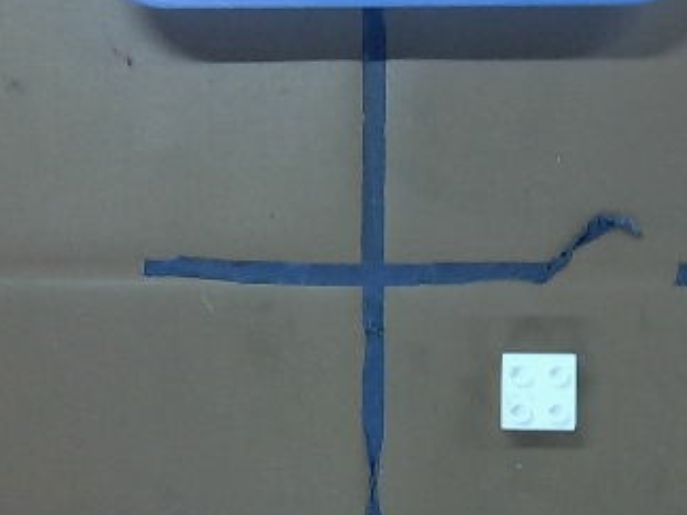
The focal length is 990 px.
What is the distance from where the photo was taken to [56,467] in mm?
447

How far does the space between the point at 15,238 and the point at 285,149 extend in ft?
0.41

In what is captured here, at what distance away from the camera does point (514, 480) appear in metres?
0.42

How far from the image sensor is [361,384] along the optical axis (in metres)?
0.43

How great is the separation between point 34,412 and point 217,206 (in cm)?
12.0

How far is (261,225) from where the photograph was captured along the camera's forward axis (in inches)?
17.45

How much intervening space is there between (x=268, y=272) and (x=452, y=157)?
96mm

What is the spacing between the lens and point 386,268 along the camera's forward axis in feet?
1.43

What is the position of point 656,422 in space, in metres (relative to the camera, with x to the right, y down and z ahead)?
(0.136, 0.072, 0.415)

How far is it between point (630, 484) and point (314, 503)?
5.45 inches

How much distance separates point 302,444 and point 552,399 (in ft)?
0.37

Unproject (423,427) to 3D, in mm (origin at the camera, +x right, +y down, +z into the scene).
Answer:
(35, 74, 428)

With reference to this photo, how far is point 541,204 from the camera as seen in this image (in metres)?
0.43

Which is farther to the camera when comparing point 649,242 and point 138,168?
point 138,168

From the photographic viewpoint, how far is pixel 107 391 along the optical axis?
0.45 m

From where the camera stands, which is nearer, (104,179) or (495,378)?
(495,378)

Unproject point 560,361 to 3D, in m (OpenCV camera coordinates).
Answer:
(0.091, 0.044, 0.405)

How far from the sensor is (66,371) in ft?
1.48

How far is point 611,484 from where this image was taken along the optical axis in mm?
415

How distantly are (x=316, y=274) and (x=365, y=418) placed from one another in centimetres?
6.7
